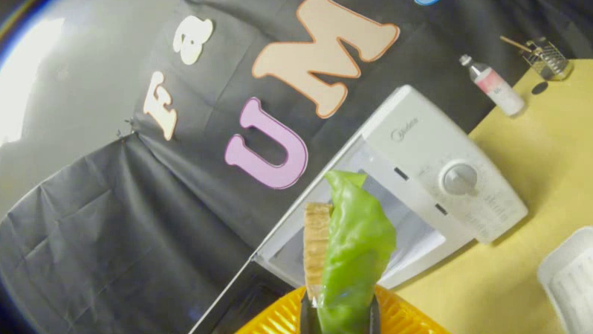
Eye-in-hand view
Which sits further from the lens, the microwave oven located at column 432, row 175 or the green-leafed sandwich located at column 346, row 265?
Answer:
The microwave oven
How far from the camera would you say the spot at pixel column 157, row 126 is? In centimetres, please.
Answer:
101.0 cm
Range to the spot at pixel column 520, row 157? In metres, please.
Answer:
0.268 m
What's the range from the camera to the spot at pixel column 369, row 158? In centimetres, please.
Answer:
26.2 cm
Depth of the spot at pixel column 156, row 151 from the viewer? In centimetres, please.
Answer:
108.1 cm
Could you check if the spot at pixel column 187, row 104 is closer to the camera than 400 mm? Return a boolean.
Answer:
False
